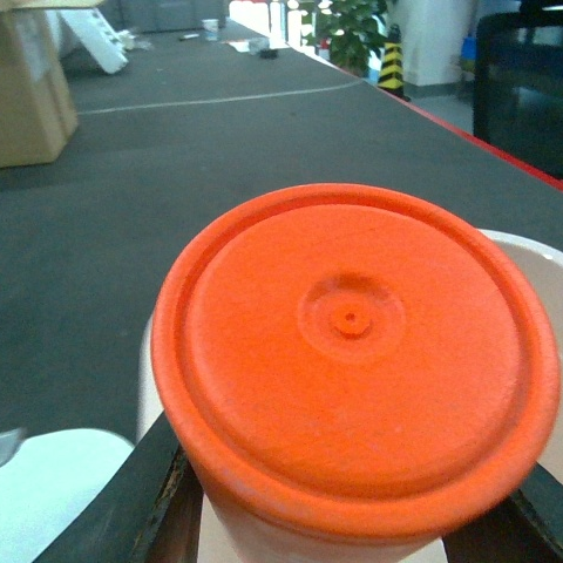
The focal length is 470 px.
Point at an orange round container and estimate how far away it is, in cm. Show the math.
Pixel: (354, 352)
Edge pixels: (268, 193), (442, 533)
Size in the image = √((442 - 268)² + (533 - 193)²) = 382 px
Real size ≈ 5.0 cm
Depth = focal length · real size / size in the image = 470 · 5.0 / 382 = 6.2 cm
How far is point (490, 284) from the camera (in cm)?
6.5
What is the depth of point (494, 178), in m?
0.74
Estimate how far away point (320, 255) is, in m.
0.07
